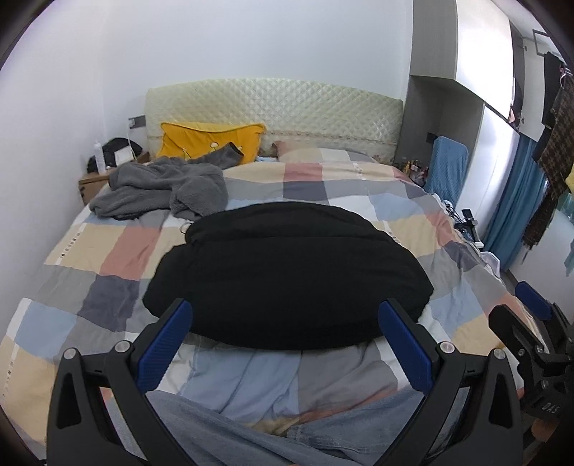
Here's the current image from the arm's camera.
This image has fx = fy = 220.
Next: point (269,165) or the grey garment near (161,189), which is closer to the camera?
The grey garment near (161,189)
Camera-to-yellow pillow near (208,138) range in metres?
1.081 metres
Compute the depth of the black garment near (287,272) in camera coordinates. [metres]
0.362 metres
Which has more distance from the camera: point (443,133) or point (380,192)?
Point (443,133)
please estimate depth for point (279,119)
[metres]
1.188 metres
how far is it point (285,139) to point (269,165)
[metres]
0.413 metres
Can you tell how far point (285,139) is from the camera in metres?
1.258 metres
